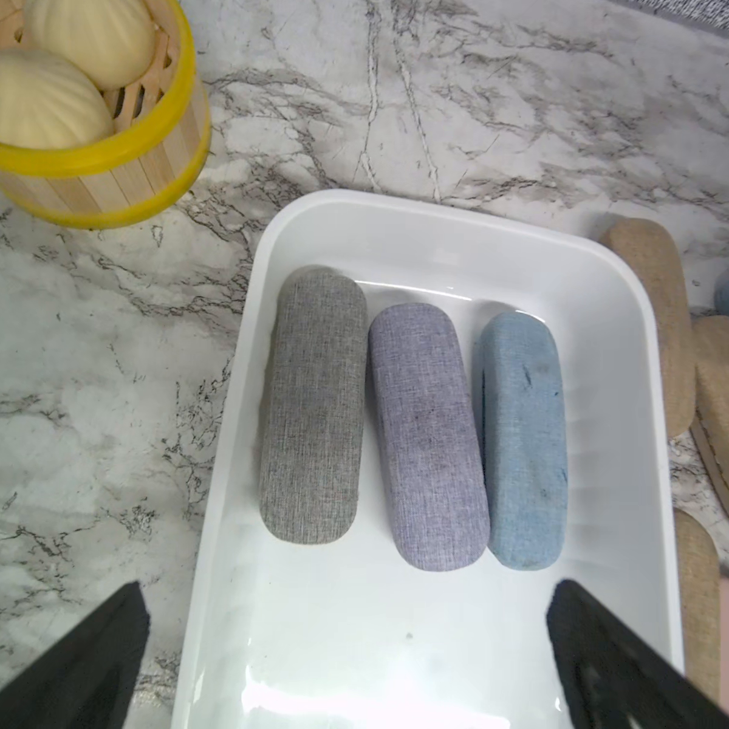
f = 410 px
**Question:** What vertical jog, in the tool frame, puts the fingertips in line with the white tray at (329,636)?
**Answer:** 0.160 meters down

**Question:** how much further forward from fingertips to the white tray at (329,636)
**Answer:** about 0.091 meters

